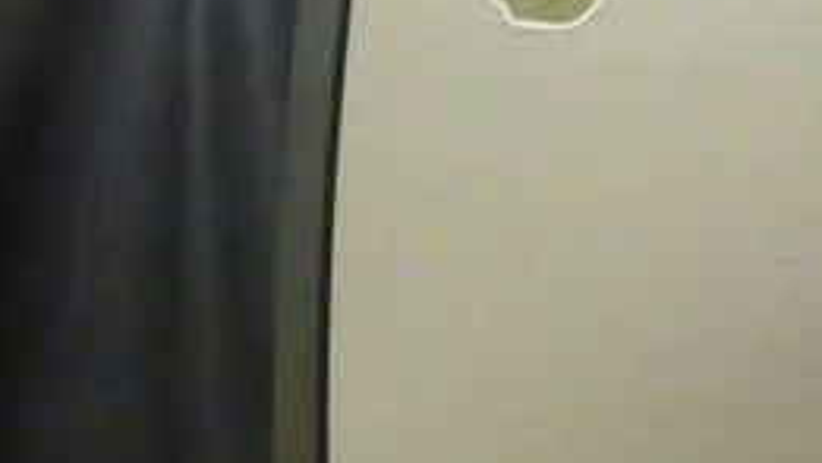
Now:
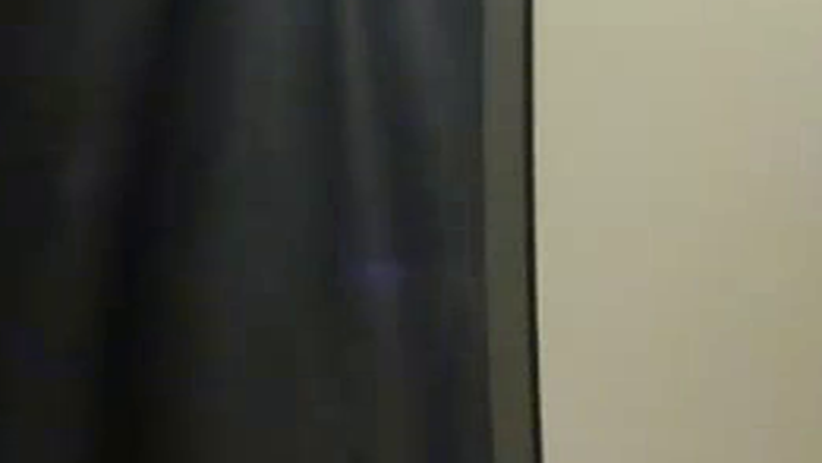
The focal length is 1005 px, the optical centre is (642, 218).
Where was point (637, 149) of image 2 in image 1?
[440, 419]
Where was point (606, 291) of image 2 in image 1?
out of view
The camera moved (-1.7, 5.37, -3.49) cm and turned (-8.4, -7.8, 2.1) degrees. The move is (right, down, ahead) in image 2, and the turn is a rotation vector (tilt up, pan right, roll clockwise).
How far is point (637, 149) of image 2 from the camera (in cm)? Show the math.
In image 1: (440, 419)
Lens distortion: too large to triangulate
Depth ≈ 34.8 cm
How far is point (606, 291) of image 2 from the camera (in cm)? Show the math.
In image 1: out of view, so can't triangulate
Depth ≈ 35.7 cm
